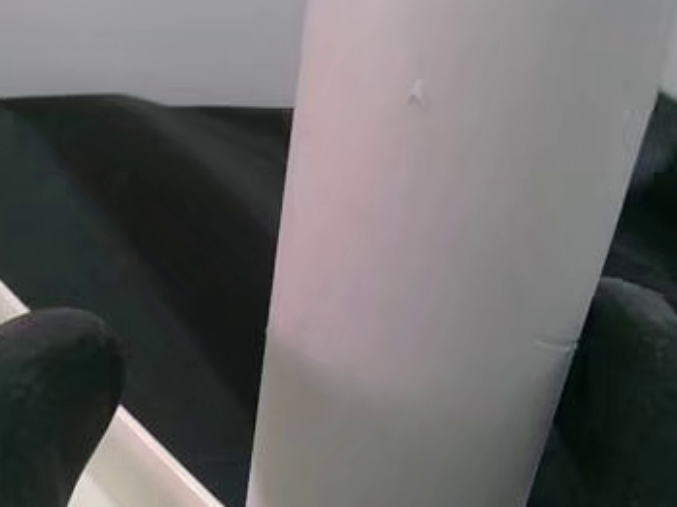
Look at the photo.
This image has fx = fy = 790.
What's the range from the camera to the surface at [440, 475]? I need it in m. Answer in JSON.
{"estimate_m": 0.087}
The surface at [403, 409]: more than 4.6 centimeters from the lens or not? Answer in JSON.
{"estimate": true}
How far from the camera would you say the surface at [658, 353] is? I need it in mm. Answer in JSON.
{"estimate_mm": 80}
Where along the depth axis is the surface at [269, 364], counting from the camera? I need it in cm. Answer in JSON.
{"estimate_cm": 9.8}
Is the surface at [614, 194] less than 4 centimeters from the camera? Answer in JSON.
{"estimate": false}
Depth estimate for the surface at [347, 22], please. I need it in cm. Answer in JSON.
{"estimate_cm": 7.7}
